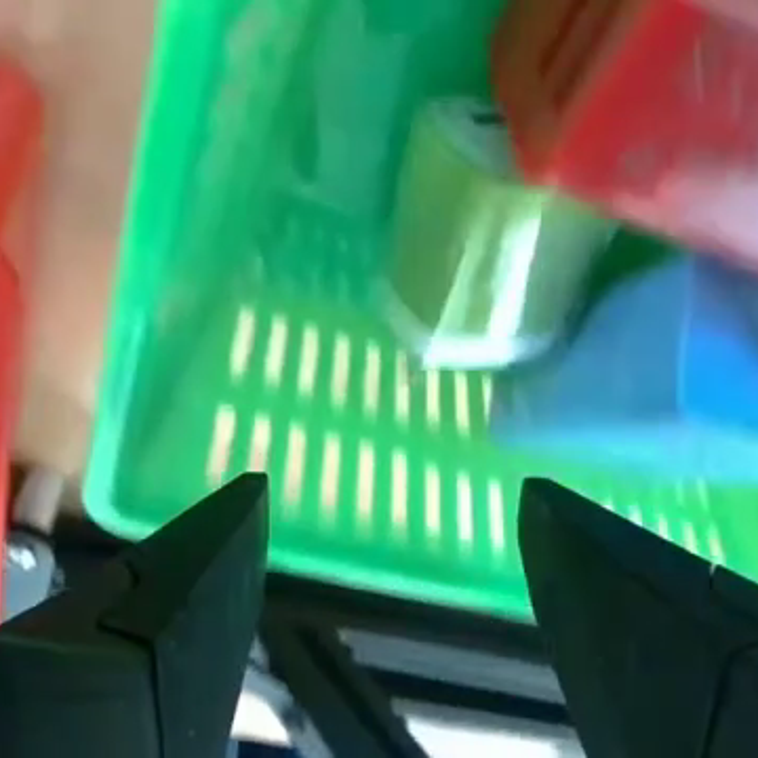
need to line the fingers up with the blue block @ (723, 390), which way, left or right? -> Right for the blue block @ (723, 390).
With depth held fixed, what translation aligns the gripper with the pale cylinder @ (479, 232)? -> 1.2 centimetres to the right and 4.2 centimetres up, then it's aligned.
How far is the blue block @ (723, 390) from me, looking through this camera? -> Close to 9.6 centimetres.
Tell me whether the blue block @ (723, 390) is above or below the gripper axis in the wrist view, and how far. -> It's 2.2 centimetres up.
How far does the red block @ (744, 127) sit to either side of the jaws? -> Just about 3.3 centimetres to the right.
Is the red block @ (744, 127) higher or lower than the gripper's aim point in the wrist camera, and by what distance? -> 5.7 centimetres up in the tool frame.
